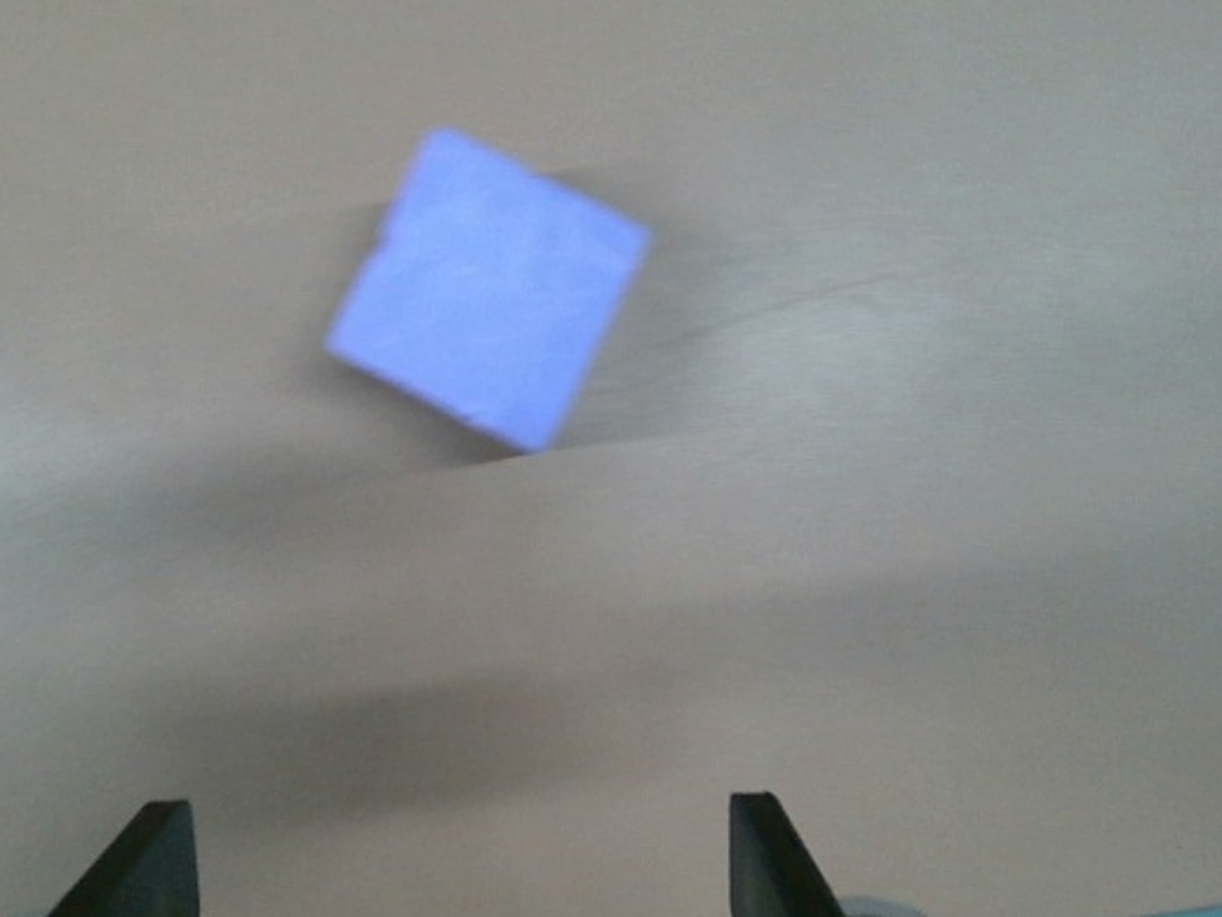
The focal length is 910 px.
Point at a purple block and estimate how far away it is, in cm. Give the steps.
Location: (485, 297)
Endpoints: (432, 403), (545, 178)
Span in the image = √((545 - 432)² + (403 - 178)²) = 252 px
Physical span ≈ 6.2 cm
Depth = focal length × physical span / span in the image = 910 × 6.2 / 252 = 22.4 cm
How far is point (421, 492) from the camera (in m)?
0.28
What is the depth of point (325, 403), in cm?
27.9
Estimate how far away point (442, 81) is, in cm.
27.4
